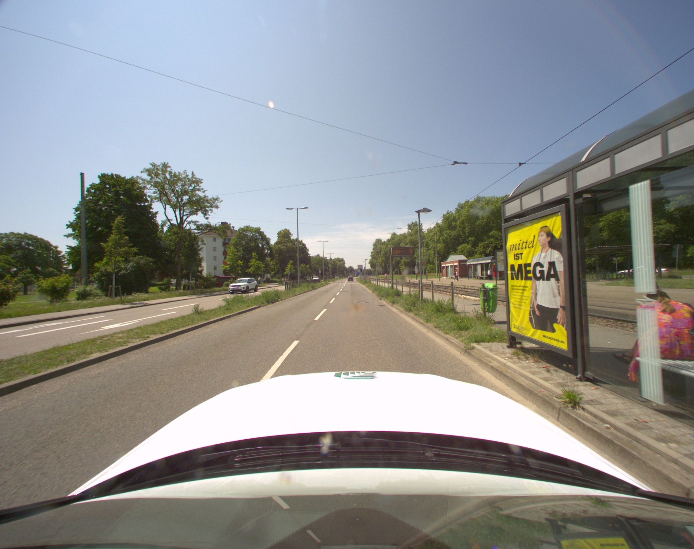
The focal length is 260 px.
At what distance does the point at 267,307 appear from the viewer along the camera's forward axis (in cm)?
1360

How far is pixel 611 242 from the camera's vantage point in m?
45.3

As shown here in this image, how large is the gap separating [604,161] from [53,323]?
17.2 meters

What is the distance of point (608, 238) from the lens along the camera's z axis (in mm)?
44292

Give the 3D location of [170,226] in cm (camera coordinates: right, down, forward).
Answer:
(-2284, -581, 3280)

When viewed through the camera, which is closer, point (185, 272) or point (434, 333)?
point (434, 333)

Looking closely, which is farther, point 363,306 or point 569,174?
point 363,306

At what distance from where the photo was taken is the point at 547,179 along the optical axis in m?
3.44

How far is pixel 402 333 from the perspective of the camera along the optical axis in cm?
675

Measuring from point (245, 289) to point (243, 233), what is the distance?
3459cm

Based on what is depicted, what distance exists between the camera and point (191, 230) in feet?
105

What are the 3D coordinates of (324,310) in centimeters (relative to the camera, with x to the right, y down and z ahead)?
(-122, 170, 1178)

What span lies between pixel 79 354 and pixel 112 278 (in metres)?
24.0

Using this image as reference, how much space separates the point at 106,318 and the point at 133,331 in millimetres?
6574

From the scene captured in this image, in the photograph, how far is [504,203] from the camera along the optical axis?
4464 mm

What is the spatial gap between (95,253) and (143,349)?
32.0 metres

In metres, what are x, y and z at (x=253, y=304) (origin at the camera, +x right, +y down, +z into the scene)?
(-5.05, 1.58, 13.26)

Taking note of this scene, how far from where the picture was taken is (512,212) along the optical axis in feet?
13.9

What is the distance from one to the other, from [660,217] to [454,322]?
58669 millimetres

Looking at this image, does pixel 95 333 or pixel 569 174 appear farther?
pixel 95 333

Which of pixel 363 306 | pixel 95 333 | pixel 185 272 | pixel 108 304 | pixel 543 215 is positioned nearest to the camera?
pixel 543 215

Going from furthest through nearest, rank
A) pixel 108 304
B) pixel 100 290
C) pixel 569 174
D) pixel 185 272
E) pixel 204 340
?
pixel 185 272
pixel 100 290
pixel 108 304
pixel 204 340
pixel 569 174

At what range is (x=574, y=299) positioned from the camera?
314 centimetres
